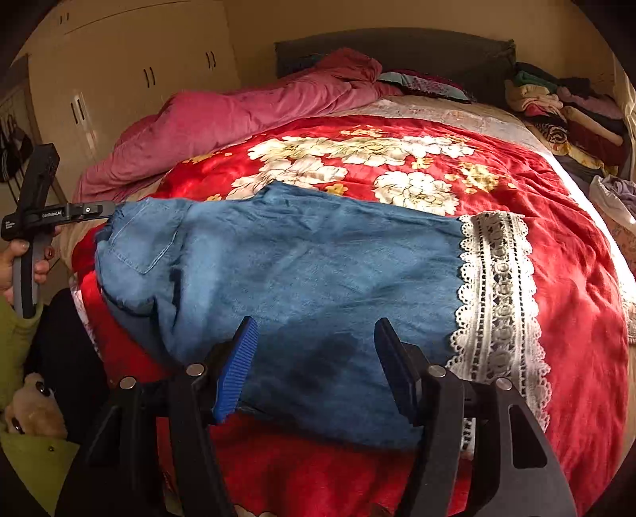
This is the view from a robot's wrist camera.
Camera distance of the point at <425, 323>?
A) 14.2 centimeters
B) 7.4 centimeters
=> A
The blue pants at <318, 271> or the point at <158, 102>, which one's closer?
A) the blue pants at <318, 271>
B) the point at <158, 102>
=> A
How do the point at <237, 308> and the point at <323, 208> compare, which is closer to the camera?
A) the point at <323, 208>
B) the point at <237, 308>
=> B
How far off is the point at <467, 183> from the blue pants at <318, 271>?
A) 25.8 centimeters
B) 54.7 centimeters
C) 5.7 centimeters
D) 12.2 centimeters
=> A
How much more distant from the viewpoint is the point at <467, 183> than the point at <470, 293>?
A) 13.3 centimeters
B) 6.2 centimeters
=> A
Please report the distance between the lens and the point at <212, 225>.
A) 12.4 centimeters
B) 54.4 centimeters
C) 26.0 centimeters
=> C
